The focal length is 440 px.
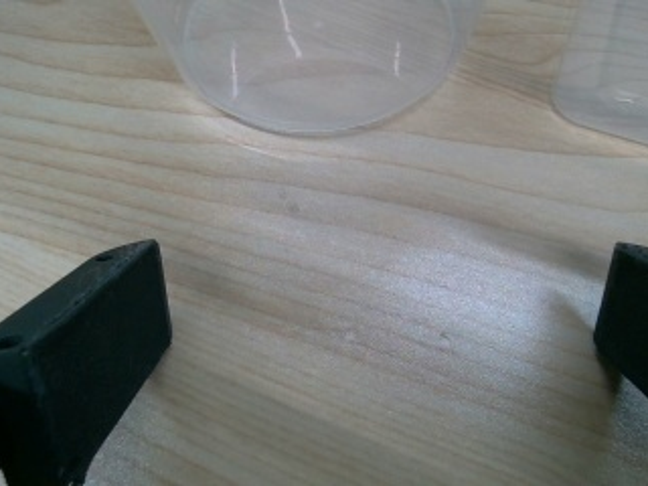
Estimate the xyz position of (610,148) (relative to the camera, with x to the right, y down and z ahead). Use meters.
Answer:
(0.077, -0.025, 0.114)

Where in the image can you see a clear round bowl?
(306, 61)

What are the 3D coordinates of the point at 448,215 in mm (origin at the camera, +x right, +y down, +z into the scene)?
(31, -7, 108)

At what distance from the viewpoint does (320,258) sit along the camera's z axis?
10.5cm

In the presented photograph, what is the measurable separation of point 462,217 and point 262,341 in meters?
0.056

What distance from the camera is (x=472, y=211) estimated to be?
0.355 feet

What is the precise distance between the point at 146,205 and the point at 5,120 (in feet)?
0.174

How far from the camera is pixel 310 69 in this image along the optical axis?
0.425ft

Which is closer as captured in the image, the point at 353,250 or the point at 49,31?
the point at 353,250

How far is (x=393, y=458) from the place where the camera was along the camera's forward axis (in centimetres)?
8.6

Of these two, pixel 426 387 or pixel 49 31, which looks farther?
pixel 49 31

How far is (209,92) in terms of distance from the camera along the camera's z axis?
0.127m

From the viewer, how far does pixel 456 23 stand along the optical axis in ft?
0.446

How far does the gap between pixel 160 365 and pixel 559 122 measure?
0.390ft

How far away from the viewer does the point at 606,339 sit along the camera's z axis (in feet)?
0.290

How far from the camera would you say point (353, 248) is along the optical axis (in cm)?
10.5

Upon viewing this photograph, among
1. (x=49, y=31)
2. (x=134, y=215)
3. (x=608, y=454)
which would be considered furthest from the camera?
(x=49, y=31)

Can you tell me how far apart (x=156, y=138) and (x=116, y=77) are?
0.090 ft
